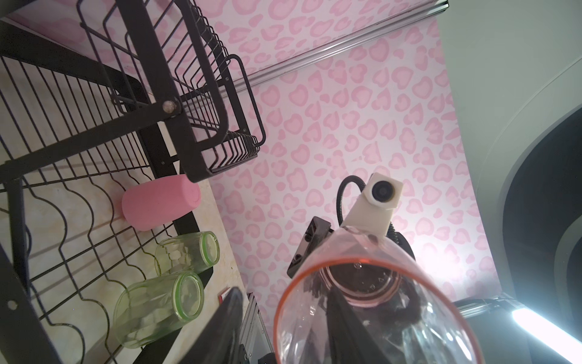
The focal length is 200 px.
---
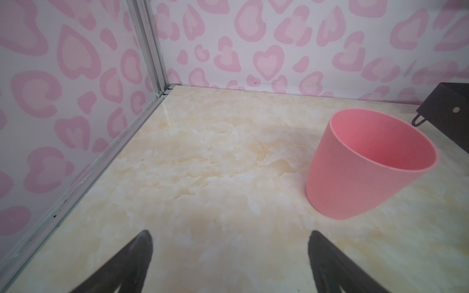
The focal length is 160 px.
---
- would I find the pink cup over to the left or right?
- Right.
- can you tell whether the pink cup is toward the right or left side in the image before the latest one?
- Left.
